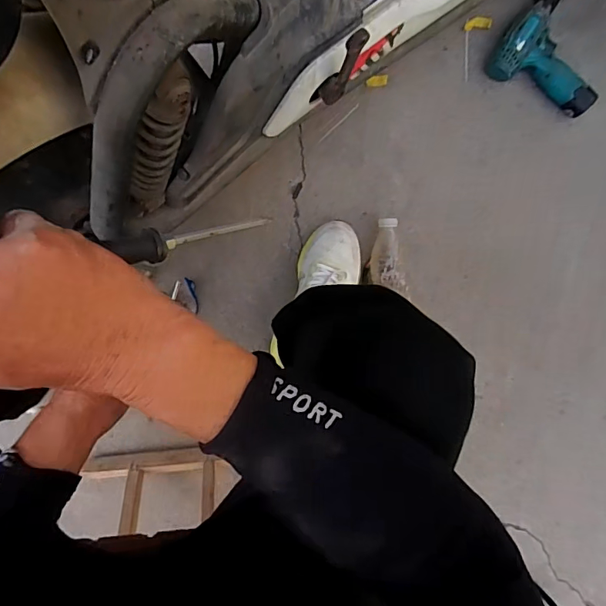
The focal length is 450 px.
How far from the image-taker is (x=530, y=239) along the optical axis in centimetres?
79.9

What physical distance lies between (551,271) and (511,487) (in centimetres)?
39.8

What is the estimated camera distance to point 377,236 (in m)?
0.77

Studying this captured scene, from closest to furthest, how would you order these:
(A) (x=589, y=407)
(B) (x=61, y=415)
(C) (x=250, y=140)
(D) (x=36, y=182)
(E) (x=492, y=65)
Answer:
(B) (x=61, y=415) < (D) (x=36, y=182) < (C) (x=250, y=140) < (E) (x=492, y=65) < (A) (x=589, y=407)

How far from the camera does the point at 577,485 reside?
852mm

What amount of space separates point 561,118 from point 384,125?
0.31m

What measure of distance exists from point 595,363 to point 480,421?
0.24 metres

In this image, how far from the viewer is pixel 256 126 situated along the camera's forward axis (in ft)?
1.74

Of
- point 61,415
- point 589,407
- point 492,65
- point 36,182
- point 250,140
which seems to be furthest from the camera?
point 589,407

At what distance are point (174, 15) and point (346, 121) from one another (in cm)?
50.6

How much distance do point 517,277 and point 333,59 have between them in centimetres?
52.0

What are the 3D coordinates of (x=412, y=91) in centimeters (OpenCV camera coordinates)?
(19.1, -37.0, 77.6)

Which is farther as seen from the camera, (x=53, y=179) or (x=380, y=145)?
(x=380, y=145)

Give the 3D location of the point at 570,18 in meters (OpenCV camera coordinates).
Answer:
(0.461, -0.492, 0.768)

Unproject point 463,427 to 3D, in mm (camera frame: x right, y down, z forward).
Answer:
(116, 90, 331)

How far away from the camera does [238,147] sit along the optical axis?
1.760 ft

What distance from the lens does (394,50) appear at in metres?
0.56

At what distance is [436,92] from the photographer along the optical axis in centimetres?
77.6

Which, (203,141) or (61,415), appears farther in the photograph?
(203,141)

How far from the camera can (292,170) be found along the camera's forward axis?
783 millimetres

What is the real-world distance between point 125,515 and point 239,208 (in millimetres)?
527

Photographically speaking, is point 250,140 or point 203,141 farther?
point 250,140

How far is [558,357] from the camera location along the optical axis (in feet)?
2.68
